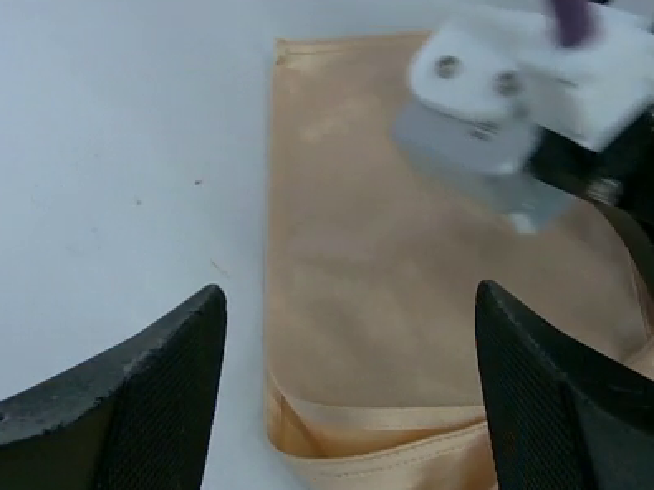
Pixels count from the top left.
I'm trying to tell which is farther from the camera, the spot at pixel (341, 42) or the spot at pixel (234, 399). My answer is the spot at pixel (341, 42).
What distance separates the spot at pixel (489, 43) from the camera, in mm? Roughly 148 millimetres from the viewpoint.
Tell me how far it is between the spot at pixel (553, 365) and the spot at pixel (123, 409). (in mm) approx 62 millimetres
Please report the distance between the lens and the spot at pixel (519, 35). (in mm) 143 millimetres or so.
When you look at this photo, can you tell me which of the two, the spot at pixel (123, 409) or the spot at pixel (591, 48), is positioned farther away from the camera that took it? The spot at pixel (591, 48) is further.
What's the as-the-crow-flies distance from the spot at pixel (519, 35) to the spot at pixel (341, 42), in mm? Best guess: 206 millimetres.
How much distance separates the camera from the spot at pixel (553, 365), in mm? Somewhere near 97 millimetres.
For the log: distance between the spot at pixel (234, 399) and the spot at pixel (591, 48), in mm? Approximately 205 millimetres.
